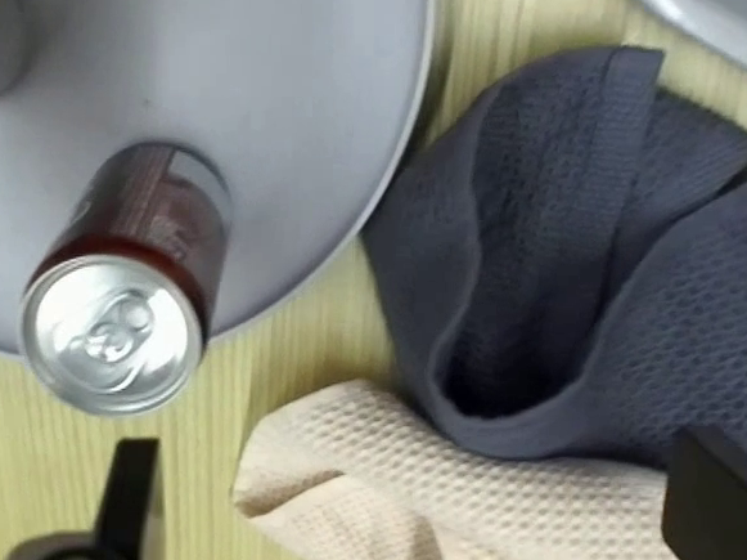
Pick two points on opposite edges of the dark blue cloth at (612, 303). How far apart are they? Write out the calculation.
Real span ≈ 14.9 cm
Opposite edges: (601, 455), (633, 47)
Span in pixels = √((633 - 601)² + (455 - 47)²) = 409 px
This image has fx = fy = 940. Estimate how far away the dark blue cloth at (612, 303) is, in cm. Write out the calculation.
Distance = focal length · real span / span in pixels = 940 · 14.9 / 409 = 34.2 cm
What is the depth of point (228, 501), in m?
0.432
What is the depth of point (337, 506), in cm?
40.6
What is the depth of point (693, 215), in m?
0.317
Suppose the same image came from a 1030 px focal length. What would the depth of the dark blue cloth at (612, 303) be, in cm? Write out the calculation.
Distance = focal length · real span / span in pixels = 1030 · 14.9 / 409 = 37.5 cm
